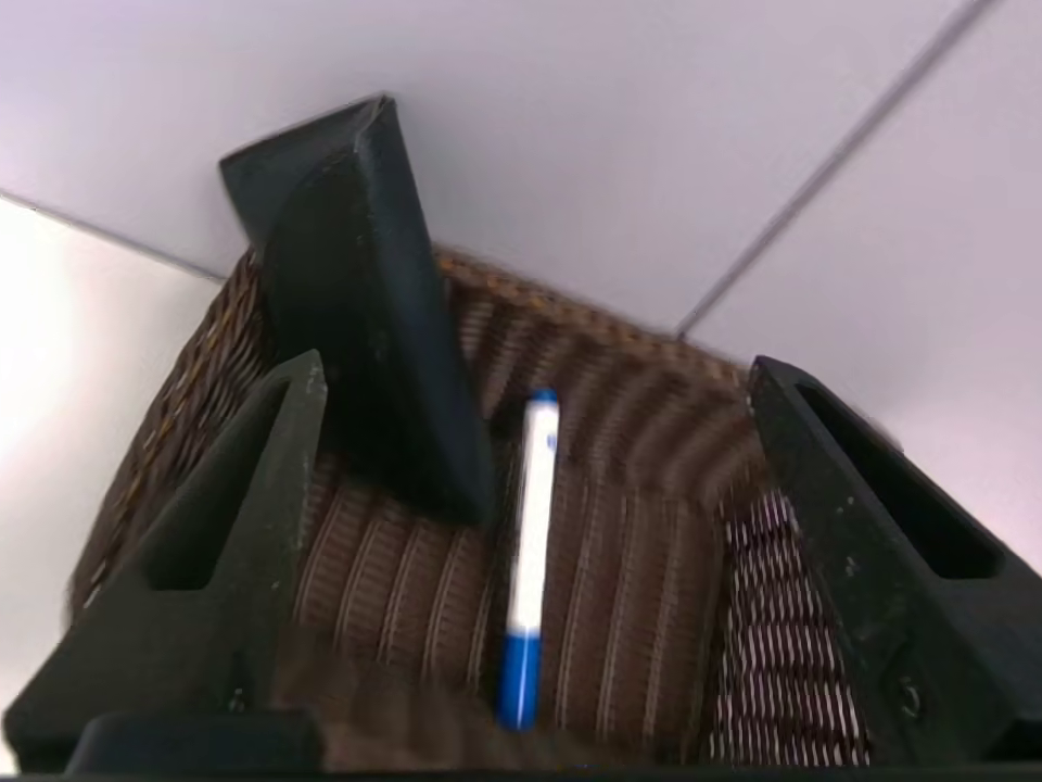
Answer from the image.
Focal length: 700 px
Q: need width of the black pouch at 357,304
Use centimetres.
A: 7.3cm
Q: Measure the black pouch at 357,304 for me, longest side. Use centimetres.
A: 16.0cm
Q: I need to know which of the black pouch at 357,304 and the blue cap at 521,680 is farther from the camera.
A: the blue cap
